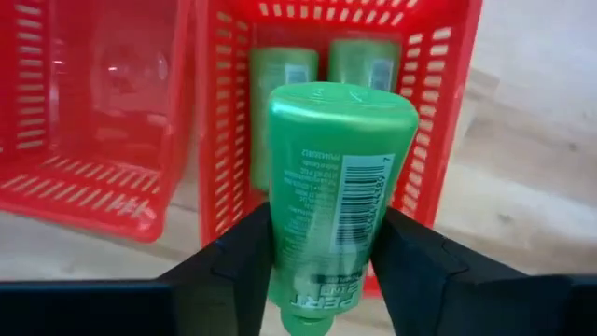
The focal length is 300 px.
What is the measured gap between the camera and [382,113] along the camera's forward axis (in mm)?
69

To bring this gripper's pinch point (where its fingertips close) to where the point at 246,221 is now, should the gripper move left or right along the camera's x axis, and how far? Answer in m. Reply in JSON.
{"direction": "left", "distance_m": 0.025}

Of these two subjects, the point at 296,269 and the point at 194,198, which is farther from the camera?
the point at 194,198

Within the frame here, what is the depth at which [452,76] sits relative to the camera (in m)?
0.129

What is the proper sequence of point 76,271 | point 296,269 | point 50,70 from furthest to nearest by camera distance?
point 76,271
point 50,70
point 296,269

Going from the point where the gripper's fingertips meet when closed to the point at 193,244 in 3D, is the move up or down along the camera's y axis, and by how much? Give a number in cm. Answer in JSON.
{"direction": "down", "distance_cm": 3.7}

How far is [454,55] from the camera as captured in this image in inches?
5.02

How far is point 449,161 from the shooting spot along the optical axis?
0.653ft

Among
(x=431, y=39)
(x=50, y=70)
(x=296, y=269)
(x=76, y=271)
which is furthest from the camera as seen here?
(x=76, y=271)

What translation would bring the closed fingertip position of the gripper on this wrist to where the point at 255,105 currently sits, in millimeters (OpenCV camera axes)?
(-34, -53, 59)

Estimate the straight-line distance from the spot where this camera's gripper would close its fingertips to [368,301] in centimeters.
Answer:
15.4

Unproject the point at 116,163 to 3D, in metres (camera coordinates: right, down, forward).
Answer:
(-0.121, -0.003, 0.201)

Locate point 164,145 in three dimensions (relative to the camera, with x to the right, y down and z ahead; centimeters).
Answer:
(-8.5, -1.5, 19.3)

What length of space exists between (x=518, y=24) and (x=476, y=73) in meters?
0.033

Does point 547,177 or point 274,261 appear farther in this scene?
point 547,177

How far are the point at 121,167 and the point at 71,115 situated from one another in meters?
0.046

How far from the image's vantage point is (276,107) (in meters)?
0.071

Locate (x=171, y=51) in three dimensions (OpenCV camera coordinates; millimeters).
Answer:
(-76, -70, 183)

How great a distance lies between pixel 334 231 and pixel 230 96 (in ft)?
0.352

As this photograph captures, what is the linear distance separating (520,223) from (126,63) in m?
0.281

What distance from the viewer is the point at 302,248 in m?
0.085

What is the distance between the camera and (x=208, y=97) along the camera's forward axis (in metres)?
0.137

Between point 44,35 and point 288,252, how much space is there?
0.656 ft

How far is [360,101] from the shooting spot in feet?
0.248

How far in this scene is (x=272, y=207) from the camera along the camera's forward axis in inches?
3.43

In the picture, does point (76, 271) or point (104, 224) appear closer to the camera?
point (104, 224)

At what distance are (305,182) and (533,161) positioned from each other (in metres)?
0.195
